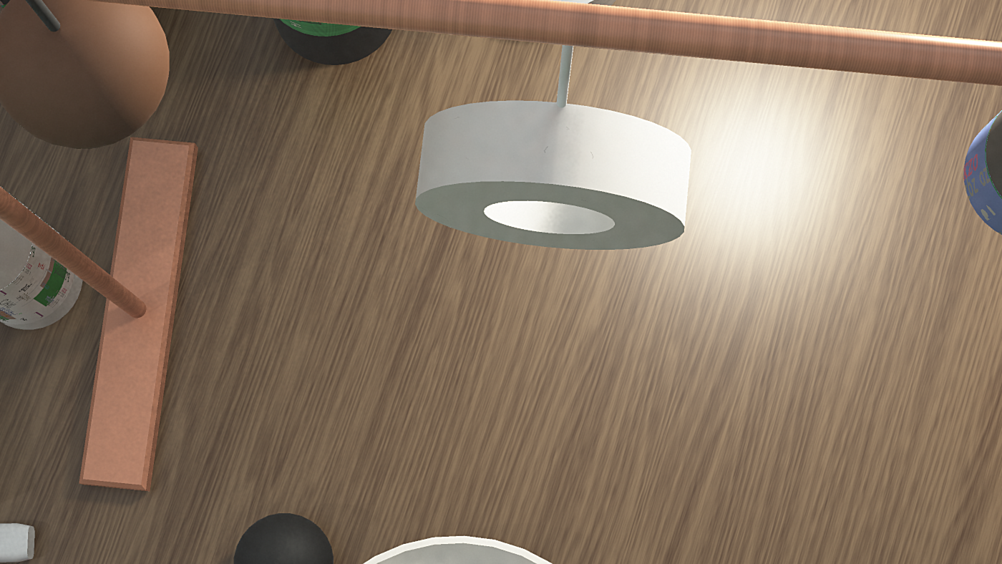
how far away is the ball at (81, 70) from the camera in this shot Around 14 inches
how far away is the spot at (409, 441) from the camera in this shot Around 28 inches
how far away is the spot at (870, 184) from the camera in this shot Around 29 inches
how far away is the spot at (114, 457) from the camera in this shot Around 28 inches
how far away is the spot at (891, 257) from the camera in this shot Around 29 inches
